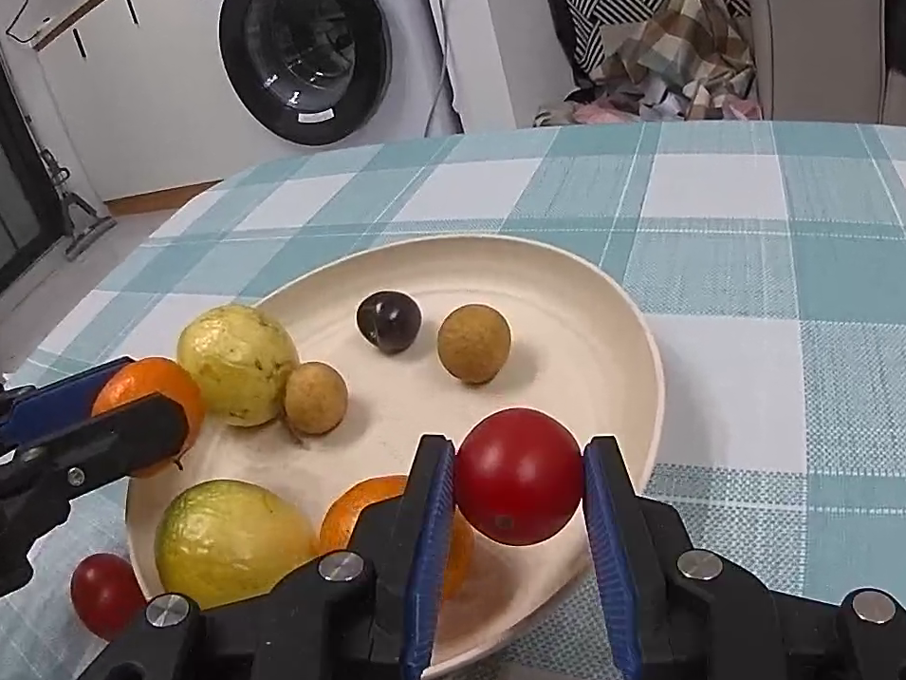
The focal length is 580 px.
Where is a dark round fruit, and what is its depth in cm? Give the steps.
Position in the image: (386, 315)
Edges: (368, 297), (413, 342)
Apparent size = √((413 − 368)² + (342 − 297)²) = 64 px
Actual size ≈ 2.6 cm
Depth = focal length × actual size / apparent size = 580 × 2.6 / 64 = 23.6 cm
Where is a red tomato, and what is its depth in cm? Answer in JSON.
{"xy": [518, 479], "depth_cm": 11.1}
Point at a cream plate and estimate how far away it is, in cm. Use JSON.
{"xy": [582, 363], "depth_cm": 21.0}
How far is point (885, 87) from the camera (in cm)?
69.1
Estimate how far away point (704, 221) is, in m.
0.278
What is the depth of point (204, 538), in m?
0.126
